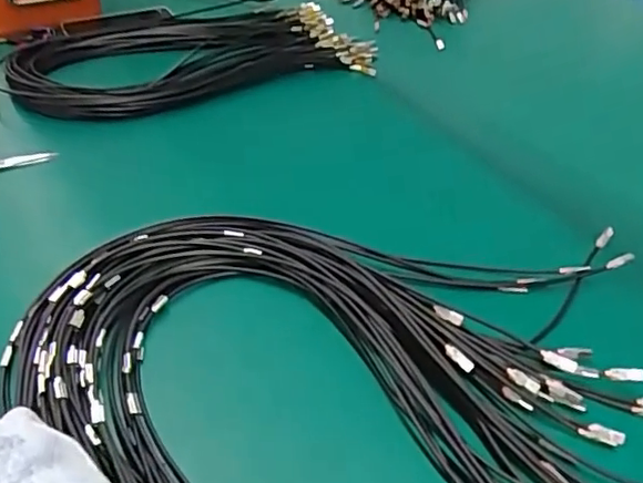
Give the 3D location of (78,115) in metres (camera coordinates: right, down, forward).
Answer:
(-0.285, -0.147, 0.731)

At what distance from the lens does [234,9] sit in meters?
1.028

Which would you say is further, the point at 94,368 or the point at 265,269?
the point at 265,269

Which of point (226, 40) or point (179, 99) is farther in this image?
point (226, 40)

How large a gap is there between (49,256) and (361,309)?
512 mm

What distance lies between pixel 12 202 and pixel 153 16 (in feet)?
1.235

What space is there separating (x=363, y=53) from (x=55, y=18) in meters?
0.466

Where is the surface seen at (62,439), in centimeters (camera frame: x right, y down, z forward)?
(-13.3, 10.2, 32.1)

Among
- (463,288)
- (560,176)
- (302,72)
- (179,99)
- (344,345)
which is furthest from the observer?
(560,176)

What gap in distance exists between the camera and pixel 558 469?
1.413ft

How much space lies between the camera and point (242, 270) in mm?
551

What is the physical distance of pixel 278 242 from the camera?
557 mm

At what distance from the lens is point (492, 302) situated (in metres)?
0.569

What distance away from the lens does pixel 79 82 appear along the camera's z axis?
0.752m

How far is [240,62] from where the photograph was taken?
0.867 m

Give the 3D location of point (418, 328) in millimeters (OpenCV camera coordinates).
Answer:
(73, 66, 494)

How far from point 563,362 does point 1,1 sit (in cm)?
84.7

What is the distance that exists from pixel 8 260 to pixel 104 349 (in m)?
0.444

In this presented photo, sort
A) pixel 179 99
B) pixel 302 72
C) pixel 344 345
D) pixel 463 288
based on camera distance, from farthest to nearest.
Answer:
pixel 302 72 > pixel 179 99 > pixel 463 288 > pixel 344 345

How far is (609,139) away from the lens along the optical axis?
124.3 centimetres

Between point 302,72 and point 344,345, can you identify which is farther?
point 302,72

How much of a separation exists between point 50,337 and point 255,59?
0.533 meters

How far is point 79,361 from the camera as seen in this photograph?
45.3cm
